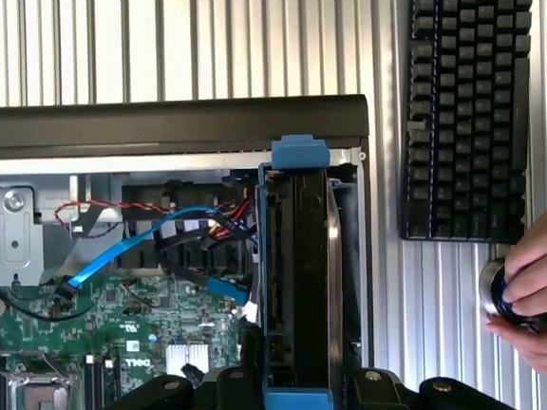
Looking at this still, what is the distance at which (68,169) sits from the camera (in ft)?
0.814

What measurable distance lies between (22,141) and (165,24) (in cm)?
24.3

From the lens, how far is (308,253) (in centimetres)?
11.5

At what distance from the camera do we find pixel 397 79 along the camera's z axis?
0.417 metres

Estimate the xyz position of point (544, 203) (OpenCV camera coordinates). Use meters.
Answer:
(0.301, -0.002, 0.417)

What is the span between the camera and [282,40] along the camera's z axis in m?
0.419

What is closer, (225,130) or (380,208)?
(225,130)

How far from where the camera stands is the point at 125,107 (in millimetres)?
251

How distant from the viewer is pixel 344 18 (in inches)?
16.44

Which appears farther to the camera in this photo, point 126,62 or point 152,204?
point 126,62

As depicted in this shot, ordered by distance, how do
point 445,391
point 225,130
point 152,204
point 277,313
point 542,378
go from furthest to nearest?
point 542,378 > point 152,204 > point 225,130 > point 277,313 > point 445,391

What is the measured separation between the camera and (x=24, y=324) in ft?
1.310

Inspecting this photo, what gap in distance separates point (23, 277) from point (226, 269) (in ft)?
0.578

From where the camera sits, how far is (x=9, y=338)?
15.76 inches

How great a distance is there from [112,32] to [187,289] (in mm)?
305

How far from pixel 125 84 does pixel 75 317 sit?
26.0 cm

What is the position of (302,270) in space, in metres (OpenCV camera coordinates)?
(0.009, 0.020, 0.114)

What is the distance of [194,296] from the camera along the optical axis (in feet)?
1.307

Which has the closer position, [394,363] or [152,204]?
[152,204]

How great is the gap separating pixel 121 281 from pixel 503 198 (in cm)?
40.7

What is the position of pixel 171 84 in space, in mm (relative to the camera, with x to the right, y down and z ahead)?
(-116, -137, 421)

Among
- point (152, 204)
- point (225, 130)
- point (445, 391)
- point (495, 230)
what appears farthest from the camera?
point (495, 230)

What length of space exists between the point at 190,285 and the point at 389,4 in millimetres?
381
